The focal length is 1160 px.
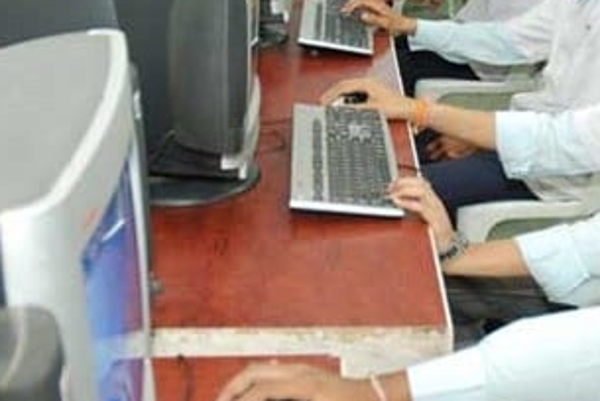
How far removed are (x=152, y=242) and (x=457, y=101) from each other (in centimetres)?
220

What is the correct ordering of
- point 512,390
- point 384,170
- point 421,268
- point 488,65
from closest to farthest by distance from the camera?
point 512,390 → point 421,268 → point 384,170 → point 488,65

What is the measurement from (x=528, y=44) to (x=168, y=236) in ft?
5.47

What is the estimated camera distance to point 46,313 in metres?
0.55

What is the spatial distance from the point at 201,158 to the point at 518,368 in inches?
26.2

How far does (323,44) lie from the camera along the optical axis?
8.52 feet

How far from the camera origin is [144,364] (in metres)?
0.92

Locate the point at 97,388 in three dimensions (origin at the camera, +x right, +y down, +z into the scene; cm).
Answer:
(-11, 10, 65)

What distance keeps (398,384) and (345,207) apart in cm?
46

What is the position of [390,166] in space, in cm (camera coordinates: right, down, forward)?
(14, -5, 181)

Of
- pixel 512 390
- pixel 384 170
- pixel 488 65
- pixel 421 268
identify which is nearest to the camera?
pixel 512 390

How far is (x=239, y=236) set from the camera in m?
1.63

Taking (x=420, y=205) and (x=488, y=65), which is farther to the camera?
(x=488, y=65)

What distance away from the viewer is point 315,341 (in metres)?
1.38

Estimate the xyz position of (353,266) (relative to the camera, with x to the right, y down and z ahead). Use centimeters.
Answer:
(7, 9, 153)

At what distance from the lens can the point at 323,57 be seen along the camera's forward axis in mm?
2602

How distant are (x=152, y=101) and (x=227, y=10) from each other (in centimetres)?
26

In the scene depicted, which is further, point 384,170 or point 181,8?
point 384,170

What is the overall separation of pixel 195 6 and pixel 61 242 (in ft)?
3.22

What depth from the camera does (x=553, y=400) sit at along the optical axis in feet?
4.31

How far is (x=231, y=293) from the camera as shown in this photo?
1465 millimetres

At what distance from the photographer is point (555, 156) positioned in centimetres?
224
